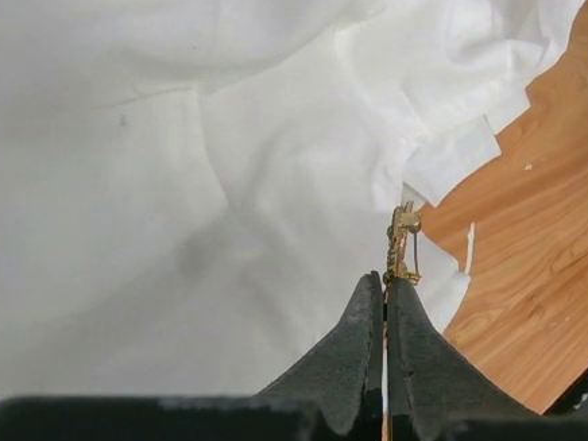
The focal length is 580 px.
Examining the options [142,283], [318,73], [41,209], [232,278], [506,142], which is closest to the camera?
[41,209]

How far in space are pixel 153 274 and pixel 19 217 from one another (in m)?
0.039

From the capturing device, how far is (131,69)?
0.172m

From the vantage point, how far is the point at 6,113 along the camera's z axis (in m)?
0.156

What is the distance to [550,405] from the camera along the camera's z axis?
0.323 m

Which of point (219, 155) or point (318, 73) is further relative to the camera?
point (318, 73)

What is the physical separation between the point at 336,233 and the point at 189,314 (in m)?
0.065

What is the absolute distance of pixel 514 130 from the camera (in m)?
0.308

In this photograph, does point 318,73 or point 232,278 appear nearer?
point 232,278

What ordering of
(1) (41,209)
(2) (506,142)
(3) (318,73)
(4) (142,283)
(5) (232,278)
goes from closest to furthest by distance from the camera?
(1) (41,209) → (4) (142,283) → (5) (232,278) → (3) (318,73) → (2) (506,142)

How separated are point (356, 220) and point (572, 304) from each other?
18.5cm

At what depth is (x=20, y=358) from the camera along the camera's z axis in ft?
0.507

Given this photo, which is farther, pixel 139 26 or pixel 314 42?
pixel 314 42

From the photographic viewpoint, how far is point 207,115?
188 millimetres

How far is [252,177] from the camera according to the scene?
0.203m

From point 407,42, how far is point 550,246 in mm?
169

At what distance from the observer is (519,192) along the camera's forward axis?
1.012ft

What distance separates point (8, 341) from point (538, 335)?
0.266 meters

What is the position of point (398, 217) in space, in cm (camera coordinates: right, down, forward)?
(2.8, -0.1, 15.5)

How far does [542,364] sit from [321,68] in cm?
21.6

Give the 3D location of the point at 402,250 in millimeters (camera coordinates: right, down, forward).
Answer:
(29, 8, 150)

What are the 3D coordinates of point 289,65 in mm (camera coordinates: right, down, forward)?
(-1, -56, 212)

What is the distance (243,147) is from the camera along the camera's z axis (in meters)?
0.199
